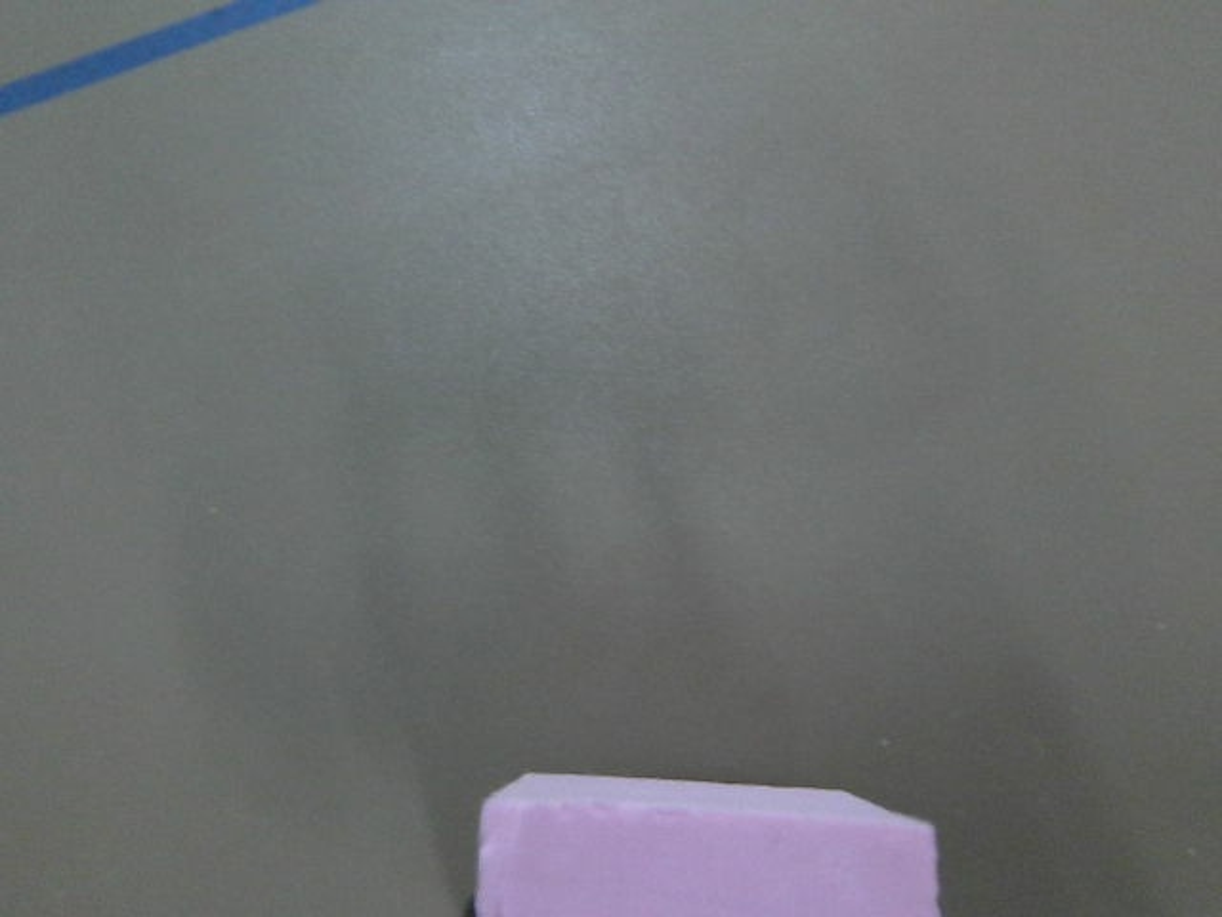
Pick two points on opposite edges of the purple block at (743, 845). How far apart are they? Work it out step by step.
True size ≈ 6.6 cm
Endpoints: (480, 845), (934, 845)
Apparent size = 934 − 480 = 454 px
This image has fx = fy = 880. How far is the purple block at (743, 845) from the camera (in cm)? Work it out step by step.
Distance from the camera = focal length × true size ÷ apparent size = 880 × 6.6 ÷ 454 = 12.8 cm
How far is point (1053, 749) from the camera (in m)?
0.19
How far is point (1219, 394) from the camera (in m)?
0.20
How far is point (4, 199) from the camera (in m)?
0.24
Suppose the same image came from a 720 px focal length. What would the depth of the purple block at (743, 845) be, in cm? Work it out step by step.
Distance from the camera = focal length × true size ÷ apparent size = 720 × 6.6 ÷ 454 = 10.5 cm
